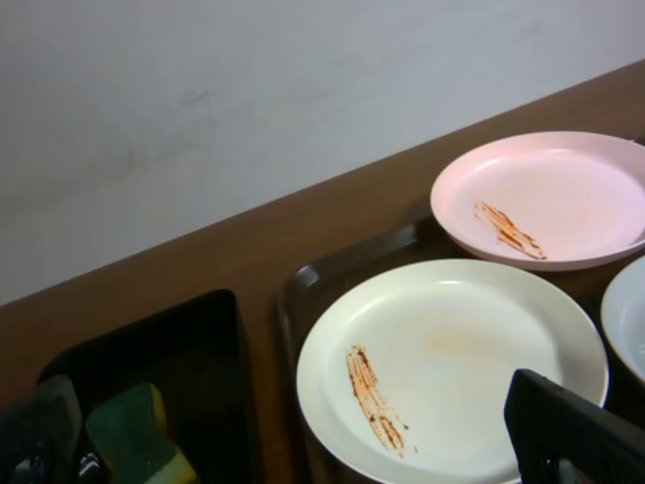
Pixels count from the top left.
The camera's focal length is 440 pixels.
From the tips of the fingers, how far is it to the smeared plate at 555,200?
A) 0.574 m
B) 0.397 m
B
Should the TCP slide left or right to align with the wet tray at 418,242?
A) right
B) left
A
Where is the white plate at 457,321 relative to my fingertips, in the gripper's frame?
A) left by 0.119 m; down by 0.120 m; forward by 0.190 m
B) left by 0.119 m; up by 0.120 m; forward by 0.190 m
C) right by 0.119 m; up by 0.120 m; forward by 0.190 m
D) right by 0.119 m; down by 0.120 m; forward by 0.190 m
D
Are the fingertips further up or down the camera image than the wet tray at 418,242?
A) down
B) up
A
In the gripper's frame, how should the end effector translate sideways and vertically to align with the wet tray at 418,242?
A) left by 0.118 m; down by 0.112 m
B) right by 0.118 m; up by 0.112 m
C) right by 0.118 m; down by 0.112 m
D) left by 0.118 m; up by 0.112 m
C
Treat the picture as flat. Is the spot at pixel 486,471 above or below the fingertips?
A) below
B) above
A
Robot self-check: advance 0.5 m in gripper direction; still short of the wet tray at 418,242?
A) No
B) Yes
A
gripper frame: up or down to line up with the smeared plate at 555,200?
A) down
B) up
A
